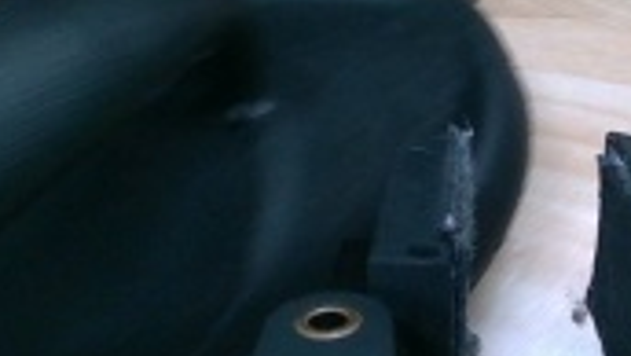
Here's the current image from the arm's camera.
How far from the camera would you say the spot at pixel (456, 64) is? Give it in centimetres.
16.1
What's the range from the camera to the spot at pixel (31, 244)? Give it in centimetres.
14.5
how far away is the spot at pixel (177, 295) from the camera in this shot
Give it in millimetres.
137
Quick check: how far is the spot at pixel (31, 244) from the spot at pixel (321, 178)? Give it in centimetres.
4.9
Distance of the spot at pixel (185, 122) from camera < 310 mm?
Yes.
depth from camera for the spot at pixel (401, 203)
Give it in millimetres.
84
